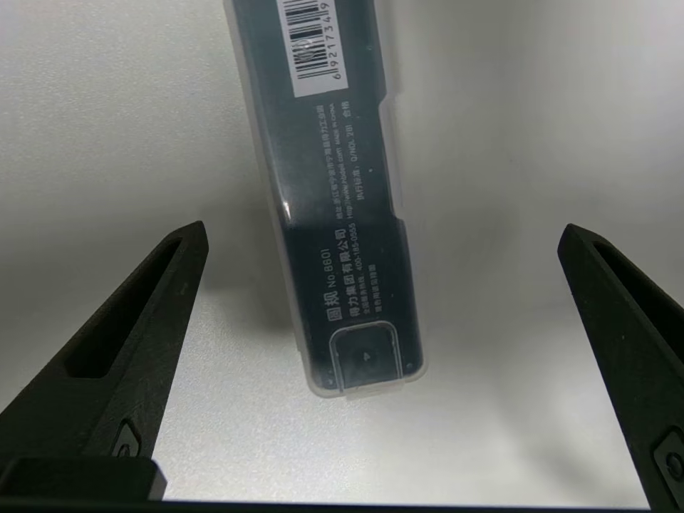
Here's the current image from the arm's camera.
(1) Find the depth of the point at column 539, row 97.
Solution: 135 mm
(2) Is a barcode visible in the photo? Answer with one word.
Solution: Yes
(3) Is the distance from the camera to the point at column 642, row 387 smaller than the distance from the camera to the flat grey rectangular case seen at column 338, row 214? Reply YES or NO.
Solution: YES
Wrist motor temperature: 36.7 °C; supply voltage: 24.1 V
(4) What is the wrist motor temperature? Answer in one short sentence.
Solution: The wrist motor temperature is 36.7 °C.
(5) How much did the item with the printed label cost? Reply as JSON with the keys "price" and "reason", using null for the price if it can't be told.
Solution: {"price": null, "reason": "The photo does not show what it cost."}
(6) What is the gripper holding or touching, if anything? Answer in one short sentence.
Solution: The gripper is not holding or touching anything.
